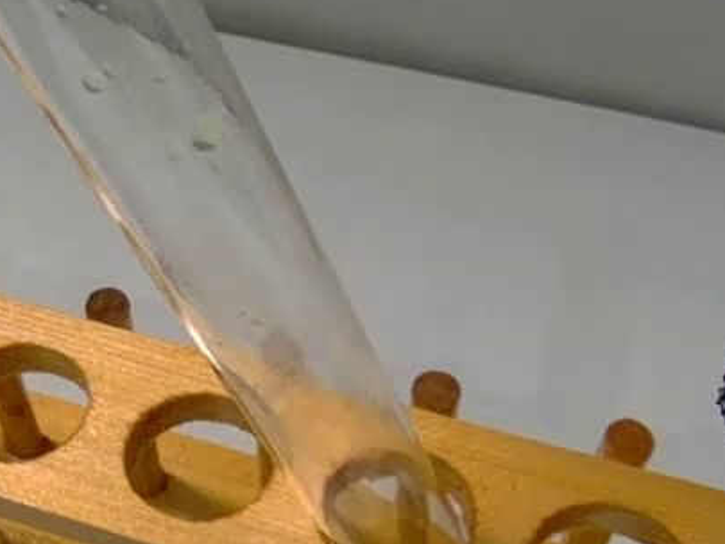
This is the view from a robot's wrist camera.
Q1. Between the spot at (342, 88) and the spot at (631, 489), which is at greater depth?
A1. the spot at (342, 88)

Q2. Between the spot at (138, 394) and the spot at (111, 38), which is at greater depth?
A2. the spot at (138, 394)

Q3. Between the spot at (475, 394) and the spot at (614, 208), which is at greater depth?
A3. the spot at (614, 208)

